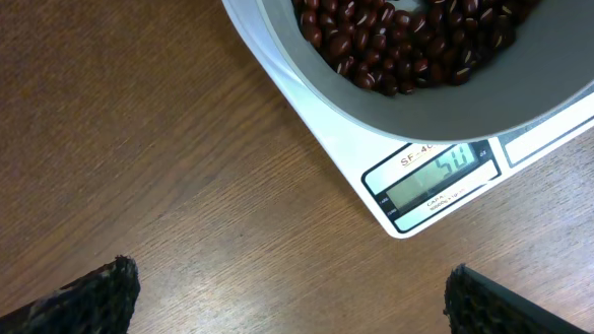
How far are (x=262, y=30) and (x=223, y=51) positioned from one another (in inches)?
1.72

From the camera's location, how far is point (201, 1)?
0.159 metres

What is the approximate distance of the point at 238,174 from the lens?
19.6 cm

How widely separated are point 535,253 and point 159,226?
10.32 inches

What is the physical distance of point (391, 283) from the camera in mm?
239

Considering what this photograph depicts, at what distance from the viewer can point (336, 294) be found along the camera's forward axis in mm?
240

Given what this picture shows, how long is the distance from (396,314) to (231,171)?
0.169 meters

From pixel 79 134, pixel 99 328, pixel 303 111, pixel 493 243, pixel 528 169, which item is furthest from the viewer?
pixel 493 243

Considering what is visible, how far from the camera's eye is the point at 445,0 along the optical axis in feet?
0.399

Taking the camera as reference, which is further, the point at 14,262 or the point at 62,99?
the point at 14,262

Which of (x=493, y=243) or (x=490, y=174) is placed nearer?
(x=490, y=174)

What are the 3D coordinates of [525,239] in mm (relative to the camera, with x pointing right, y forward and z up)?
(162, 231, -51)

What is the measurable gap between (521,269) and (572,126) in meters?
0.117

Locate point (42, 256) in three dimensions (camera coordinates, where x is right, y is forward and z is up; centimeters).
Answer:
(-16.3, 21.0, -5.7)

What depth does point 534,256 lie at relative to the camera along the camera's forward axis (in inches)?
9.35

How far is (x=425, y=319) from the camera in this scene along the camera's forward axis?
256mm

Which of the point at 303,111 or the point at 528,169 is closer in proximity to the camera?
the point at 303,111

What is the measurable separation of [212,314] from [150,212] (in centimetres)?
9.2

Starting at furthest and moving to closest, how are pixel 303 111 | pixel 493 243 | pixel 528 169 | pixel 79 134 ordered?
1. pixel 493 243
2. pixel 528 169
3. pixel 79 134
4. pixel 303 111

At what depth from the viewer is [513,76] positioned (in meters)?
0.112

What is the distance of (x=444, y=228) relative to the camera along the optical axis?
0.222m

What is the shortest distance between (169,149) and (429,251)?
183 mm

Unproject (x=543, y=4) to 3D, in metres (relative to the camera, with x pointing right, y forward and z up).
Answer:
(0.088, 0.116, 0.058)
